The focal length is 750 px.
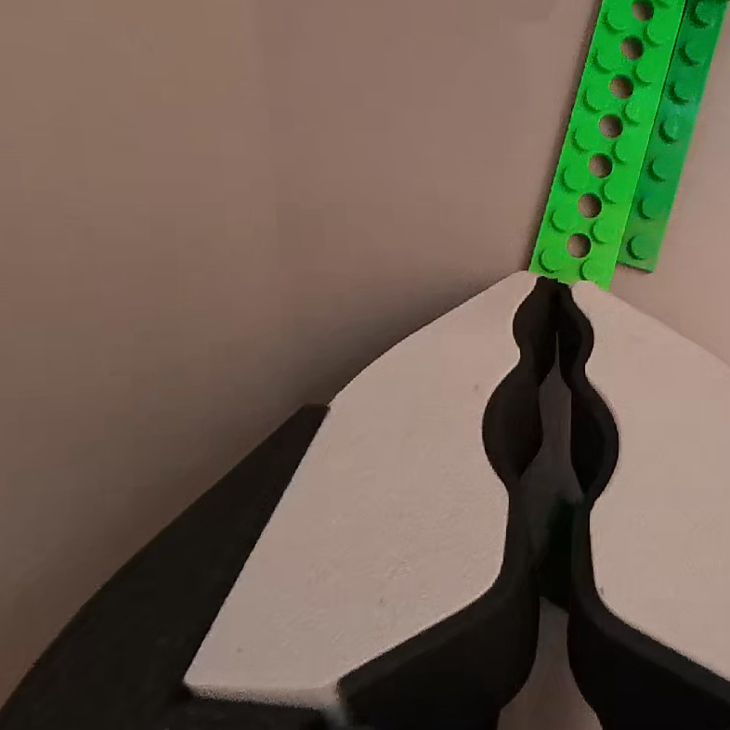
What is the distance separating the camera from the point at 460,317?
4.43 inches

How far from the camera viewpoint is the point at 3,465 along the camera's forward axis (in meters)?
0.15

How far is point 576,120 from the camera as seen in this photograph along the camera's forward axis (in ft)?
0.45

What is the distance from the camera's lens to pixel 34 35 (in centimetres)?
15.0

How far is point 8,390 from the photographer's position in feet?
0.50

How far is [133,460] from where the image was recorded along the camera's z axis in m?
0.15

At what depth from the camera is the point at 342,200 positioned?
145 millimetres

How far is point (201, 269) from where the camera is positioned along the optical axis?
148 mm
